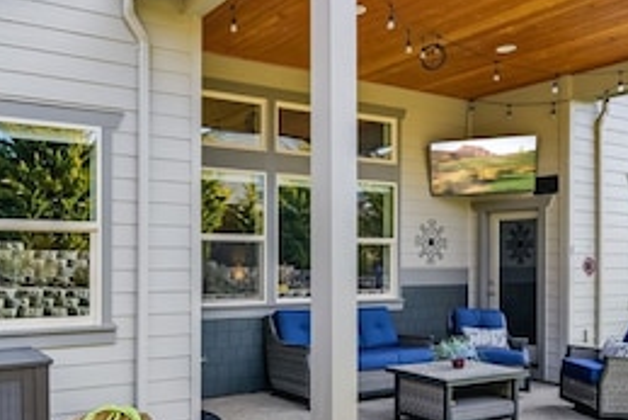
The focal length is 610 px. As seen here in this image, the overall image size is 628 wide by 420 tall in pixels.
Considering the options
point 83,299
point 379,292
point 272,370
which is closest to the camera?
point 83,299

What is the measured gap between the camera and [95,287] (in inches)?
165

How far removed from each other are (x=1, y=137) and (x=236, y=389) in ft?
12.4

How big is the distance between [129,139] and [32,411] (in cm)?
209

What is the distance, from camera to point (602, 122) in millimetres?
8636

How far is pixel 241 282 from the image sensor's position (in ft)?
21.8

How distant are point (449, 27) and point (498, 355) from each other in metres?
3.53

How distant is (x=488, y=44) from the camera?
6.75 m

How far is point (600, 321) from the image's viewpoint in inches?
334

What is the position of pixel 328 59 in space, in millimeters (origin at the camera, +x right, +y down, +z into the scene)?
(32, -756, 3247)

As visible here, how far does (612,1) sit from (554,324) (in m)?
3.96

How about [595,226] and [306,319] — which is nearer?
[306,319]

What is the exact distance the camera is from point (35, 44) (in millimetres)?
4011

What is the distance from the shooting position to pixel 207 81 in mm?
6434

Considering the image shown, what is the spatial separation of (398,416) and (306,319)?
55.2 inches

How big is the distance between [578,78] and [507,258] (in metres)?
2.37

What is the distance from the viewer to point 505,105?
28.9ft

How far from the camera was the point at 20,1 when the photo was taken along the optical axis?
3.98 m

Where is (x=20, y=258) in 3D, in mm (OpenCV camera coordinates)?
(-2063, 338, 3911)

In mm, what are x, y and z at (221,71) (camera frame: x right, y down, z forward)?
(-1047, -1462, 6545)

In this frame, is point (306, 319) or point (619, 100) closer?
point (306, 319)

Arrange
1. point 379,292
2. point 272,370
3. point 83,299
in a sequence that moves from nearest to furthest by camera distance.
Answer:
point 83,299, point 272,370, point 379,292

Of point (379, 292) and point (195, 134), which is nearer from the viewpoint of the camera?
point (195, 134)
